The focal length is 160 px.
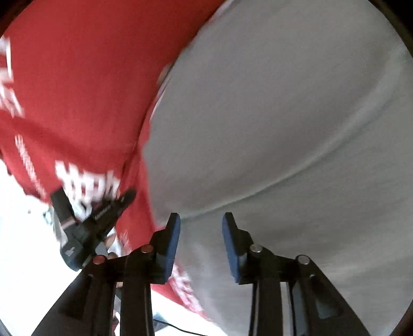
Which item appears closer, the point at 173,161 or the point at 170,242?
the point at 170,242

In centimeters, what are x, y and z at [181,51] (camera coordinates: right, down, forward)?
(-3.8, -18.5, 20.9)

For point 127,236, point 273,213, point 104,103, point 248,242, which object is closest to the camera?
point 248,242

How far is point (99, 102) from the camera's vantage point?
0.746 feet

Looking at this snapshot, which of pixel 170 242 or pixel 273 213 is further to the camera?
pixel 273 213

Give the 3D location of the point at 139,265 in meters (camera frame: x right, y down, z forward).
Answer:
(-0.031, 0.045, 0.061)

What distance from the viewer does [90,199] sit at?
586 millimetres

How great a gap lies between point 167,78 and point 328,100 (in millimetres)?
277

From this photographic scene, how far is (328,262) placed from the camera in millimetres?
81

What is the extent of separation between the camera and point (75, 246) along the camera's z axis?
5.33 inches

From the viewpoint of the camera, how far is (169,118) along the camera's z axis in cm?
22.4

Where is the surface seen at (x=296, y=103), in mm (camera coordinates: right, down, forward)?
(61, -44, 93)

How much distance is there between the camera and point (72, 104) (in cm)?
20.6

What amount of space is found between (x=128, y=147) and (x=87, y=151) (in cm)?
12.3

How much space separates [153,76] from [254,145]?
0.712ft

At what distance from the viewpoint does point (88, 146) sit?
13.29 inches

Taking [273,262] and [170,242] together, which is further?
[170,242]

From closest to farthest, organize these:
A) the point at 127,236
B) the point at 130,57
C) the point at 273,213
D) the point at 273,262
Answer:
1. the point at 273,262
2. the point at 273,213
3. the point at 130,57
4. the point at 127,236

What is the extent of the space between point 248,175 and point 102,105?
10.75 inches

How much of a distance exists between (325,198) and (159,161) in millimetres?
223

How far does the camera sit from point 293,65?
8.9cm

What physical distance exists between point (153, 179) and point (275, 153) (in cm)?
21.3

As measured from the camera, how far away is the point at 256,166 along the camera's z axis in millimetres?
127
